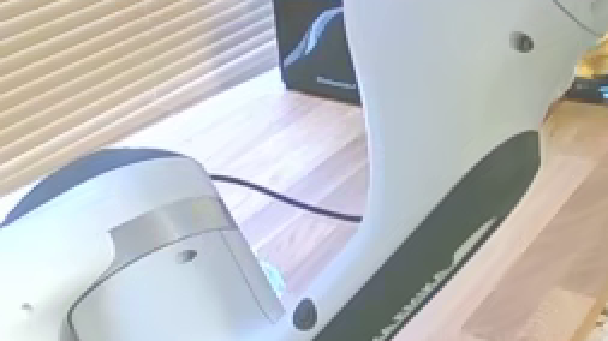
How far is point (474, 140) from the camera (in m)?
0.373
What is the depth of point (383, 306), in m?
0.399
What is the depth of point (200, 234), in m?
0.466
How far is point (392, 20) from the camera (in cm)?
36.5
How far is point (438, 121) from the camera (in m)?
0.370
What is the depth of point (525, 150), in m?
0.390
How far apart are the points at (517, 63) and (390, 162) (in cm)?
6.5
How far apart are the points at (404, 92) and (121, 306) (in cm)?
18.4
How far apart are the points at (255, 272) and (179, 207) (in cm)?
5.1
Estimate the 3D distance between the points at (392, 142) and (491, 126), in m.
0.040
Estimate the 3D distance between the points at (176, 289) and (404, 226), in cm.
13.0
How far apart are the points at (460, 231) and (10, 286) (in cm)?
20.6
